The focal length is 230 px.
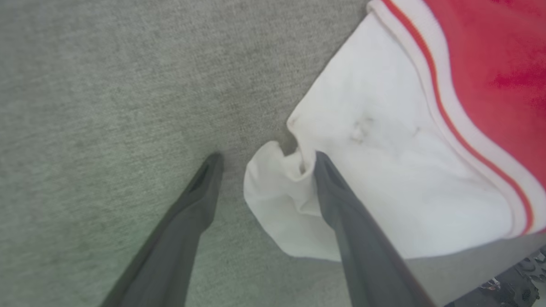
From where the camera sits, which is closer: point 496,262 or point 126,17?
point 126,17

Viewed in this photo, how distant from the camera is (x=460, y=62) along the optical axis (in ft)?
0.336

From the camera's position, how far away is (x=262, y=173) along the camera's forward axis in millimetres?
100

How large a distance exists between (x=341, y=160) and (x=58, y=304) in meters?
0.143

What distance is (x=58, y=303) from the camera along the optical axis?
9.8 centimetres

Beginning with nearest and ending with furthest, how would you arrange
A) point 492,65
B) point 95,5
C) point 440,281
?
point 95,5
point 492,65
point 440,281

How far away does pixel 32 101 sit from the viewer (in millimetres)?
84

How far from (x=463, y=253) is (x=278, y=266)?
4.49 inches

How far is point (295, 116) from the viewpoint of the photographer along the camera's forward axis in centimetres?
9.9

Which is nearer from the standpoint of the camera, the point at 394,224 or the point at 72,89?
the point at 72,89

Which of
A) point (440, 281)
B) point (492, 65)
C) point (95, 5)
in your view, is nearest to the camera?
point (95, 5)

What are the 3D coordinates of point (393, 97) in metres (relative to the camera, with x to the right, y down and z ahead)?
(0.057, -0.026, 0.104)

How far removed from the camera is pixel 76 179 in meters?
0.090

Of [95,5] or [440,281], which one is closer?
[95,5]

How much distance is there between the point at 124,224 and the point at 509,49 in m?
0.203

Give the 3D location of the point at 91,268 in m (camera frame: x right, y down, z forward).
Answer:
(-0.078, 0.050, 0.097)

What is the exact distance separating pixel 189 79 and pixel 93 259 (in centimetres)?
8.7

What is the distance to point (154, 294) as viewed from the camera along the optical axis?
0.183 feet

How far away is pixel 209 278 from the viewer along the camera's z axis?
0.352 feet

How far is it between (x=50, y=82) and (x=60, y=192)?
0.044 metres

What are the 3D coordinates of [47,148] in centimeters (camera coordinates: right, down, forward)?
(-8.9, -0.2, 8.7)

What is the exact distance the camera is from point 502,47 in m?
0.104

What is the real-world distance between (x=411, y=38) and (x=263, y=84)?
70mm
